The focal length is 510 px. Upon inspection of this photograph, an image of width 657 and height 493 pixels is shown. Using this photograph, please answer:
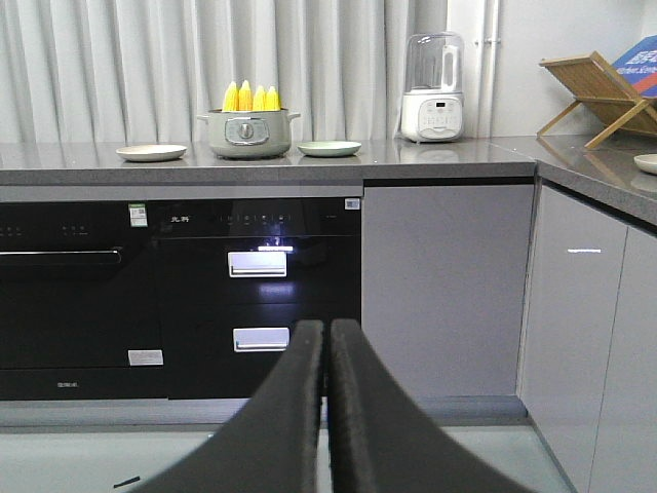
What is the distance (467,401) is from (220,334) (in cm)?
77.7

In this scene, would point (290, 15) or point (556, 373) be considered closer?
point (556, 373)

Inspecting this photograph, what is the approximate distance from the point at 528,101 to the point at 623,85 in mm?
503

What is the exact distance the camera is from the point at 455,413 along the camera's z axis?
1.58 metres

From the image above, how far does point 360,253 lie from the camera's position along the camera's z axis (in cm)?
142.8

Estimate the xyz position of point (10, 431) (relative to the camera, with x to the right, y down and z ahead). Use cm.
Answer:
(-98.7, 62.3, 158.0)

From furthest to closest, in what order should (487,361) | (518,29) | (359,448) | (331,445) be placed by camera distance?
(518,29) → (487,361) → (331,445) → (359,448)

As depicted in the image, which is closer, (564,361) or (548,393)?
(564,361)

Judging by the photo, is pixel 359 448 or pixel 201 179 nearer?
pixel 359 448

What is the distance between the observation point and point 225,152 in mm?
1437

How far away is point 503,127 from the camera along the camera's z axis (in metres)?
1.94

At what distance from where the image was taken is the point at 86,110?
1.94 meters

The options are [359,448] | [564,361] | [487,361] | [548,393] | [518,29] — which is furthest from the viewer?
[518,29]

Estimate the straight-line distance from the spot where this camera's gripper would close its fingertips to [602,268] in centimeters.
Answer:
107.3

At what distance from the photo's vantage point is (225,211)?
4.562ft

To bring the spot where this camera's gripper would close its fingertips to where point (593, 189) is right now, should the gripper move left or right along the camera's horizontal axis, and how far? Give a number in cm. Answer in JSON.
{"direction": "right", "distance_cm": 54.8}

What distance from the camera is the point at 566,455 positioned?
122.6 cm

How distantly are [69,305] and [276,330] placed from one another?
0.59m

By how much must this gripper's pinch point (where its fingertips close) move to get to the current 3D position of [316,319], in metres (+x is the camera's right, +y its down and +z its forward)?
(-0.038, 0.232, 1.365)

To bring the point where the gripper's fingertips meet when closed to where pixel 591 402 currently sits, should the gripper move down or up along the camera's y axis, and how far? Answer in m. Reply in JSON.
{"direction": "down", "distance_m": 0.335}

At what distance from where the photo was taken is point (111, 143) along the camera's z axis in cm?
191.7

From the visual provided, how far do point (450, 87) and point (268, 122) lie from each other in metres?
0.69

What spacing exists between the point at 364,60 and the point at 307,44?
0.716 ft

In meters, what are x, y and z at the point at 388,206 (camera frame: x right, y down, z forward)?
(0.160, -0.064, 1.382)

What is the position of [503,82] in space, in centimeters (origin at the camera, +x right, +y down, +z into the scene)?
(64.2, -54.7, 189.2)

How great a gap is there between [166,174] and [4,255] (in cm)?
51.4

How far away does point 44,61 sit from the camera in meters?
1.89
